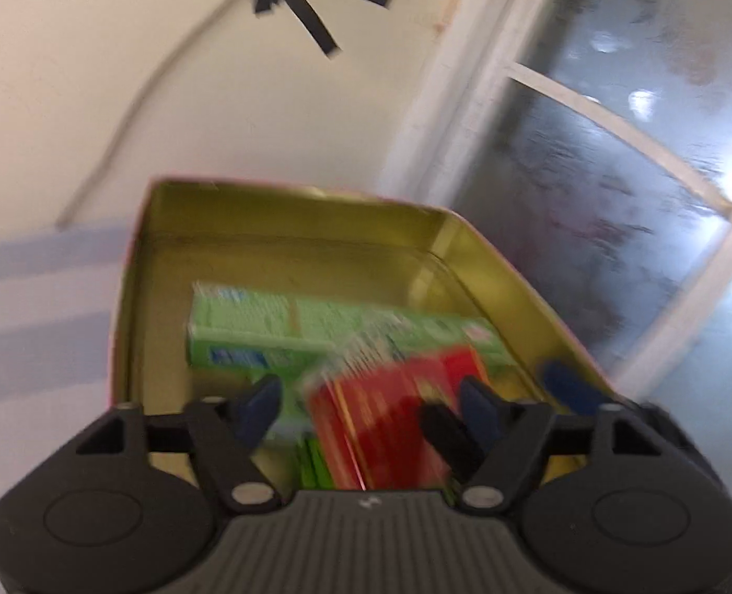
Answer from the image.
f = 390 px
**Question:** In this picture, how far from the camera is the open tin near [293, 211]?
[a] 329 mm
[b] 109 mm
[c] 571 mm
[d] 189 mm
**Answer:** a

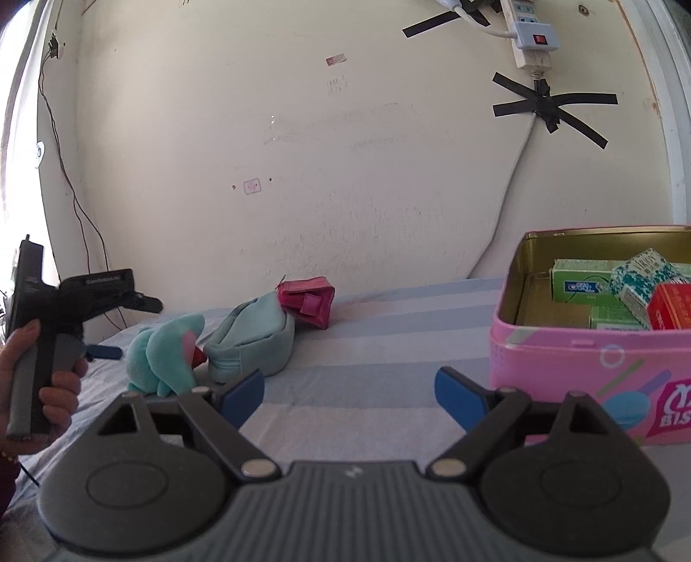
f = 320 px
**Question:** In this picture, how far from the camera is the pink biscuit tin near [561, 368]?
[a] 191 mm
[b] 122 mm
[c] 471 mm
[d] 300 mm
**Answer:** b

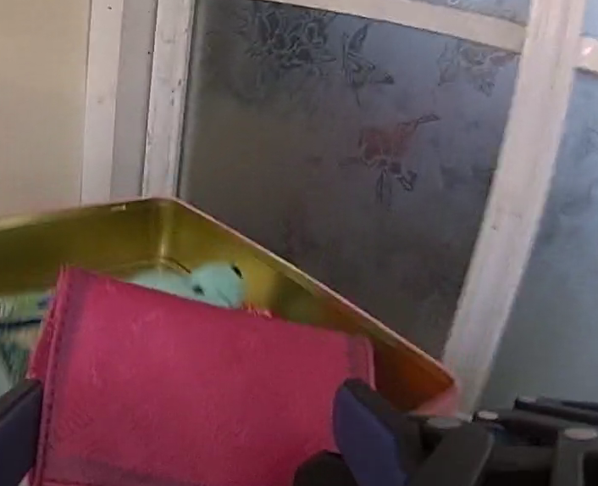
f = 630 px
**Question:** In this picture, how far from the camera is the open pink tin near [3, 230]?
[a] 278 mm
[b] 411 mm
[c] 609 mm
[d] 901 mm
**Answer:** b

